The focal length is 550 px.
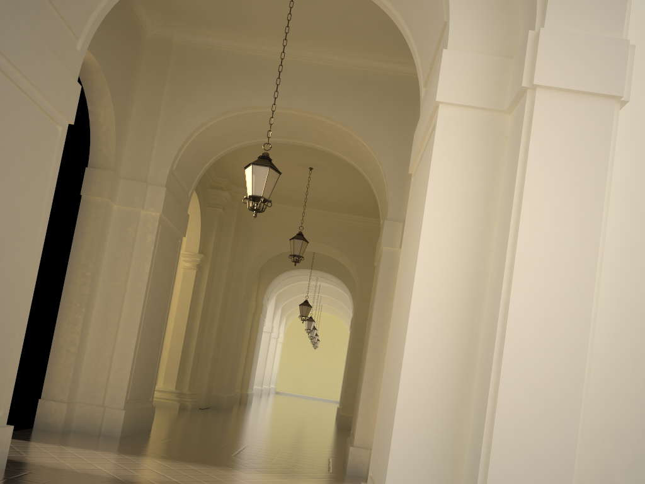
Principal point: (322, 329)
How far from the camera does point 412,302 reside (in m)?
4.10

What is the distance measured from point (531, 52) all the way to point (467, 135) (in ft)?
2.22

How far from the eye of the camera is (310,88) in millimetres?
8987

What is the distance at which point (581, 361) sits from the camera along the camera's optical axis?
12.0ft

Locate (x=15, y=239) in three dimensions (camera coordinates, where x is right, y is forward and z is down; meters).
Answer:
(-2.86, 5.13, -0.84)

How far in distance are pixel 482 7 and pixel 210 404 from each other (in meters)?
14.3

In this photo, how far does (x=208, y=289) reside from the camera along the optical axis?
1584 cm

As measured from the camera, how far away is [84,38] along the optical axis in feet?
18.7

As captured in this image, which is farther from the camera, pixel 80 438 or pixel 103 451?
pixel 80 438

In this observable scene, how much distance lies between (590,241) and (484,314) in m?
0.86

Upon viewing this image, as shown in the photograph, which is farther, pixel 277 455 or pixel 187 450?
pixel 277 455

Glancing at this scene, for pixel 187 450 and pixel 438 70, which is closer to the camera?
pixel 438 70

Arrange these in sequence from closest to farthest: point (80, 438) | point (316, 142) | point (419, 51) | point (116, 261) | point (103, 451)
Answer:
1. point (419, 51)
2. point (103, 451)
3. point (80, 438)
4. point (116, 261)
5. point (316, 142)

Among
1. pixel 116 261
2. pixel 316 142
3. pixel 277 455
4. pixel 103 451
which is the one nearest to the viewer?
pixel 103 451

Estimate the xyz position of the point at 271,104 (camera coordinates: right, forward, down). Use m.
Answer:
(-0.84, 8.97, -3.66)

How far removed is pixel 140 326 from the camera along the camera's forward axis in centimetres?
872

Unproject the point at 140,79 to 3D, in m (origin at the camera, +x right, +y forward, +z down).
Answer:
(-2.95, 8.93, -4.05)

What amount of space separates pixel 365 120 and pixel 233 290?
30.5 ft

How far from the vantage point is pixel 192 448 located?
8.55 meters

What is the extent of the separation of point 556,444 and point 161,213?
23.5 ft

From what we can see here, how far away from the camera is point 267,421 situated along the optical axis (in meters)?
15.2

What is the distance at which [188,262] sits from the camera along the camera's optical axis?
15.2m

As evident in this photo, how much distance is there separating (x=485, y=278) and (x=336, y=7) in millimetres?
5716
